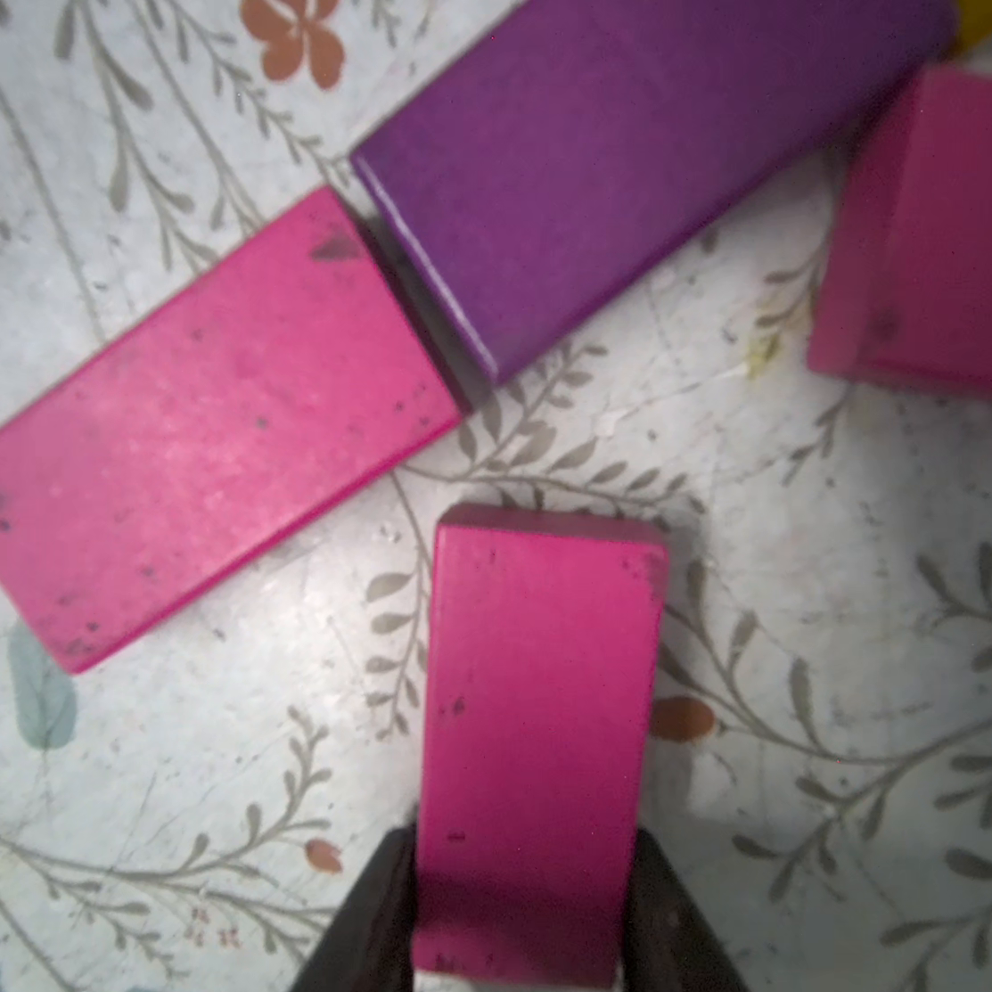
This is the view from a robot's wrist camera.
Question: Hauling the purple block at [617, 117] over to the magenta block at [273, 391], which side of the purple block at [617, 117] is the leading side, left or right?
[a] left
[b] right
Answer: [a]

Question: If the magenta block at [273, 391] were moved slightly leftward in the frame, would it get farther from the purple block at [617, 117] in the image?
[a] yes
[b] no
Answer: [a]

